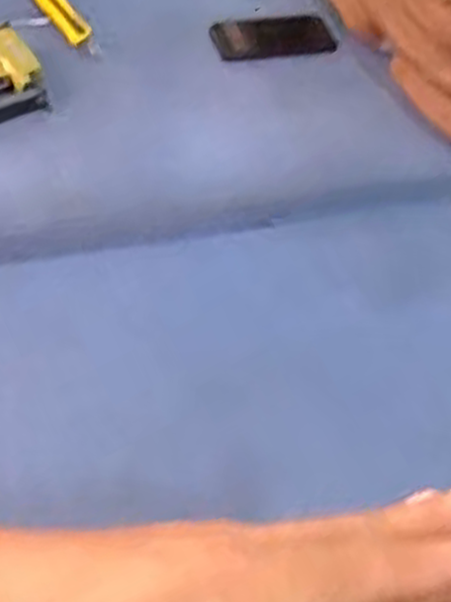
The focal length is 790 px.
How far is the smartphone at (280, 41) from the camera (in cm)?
107.6
